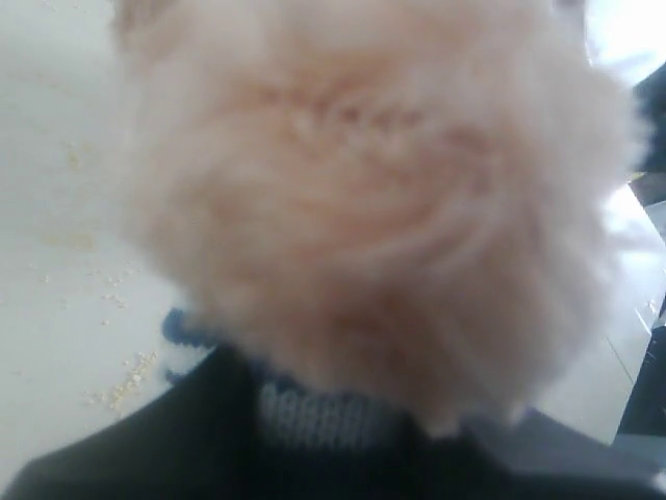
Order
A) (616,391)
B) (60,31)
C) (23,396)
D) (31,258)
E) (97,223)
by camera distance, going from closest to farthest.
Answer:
1. (23,396)
2. (31,258)
3. (97,223)
4. (60,31)
5. (616,391)

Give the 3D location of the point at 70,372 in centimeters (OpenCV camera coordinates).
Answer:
(-11.5, 6.4, 22.8)

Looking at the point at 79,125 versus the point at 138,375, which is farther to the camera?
the point at 79,125

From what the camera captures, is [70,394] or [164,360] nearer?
[70,394]

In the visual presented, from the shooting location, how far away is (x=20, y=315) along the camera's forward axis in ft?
0.738

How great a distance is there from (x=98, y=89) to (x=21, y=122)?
0.197 ft

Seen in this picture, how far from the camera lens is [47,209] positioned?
0.257 metres

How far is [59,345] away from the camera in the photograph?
0.230 m

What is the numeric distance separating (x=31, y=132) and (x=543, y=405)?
0.520 m

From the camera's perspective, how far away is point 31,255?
0.790 ft

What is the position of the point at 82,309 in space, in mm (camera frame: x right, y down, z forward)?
(-118, 39, 245)

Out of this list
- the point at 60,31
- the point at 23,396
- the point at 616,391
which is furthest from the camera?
the point at 616,391

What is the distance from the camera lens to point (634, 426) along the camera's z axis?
681mm

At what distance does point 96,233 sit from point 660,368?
935mm

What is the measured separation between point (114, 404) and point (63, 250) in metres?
0.079

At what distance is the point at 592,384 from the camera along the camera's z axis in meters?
0.663

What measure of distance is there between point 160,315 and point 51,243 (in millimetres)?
63

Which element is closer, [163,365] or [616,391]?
[163,365]

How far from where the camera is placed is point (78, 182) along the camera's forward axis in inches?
10.90

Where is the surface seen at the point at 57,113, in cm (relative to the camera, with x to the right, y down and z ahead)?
(-15.3, -6.4, 29.0)

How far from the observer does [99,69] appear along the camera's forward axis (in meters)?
0.327

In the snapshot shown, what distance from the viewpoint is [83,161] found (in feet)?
0.937

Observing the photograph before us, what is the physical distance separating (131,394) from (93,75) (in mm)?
197
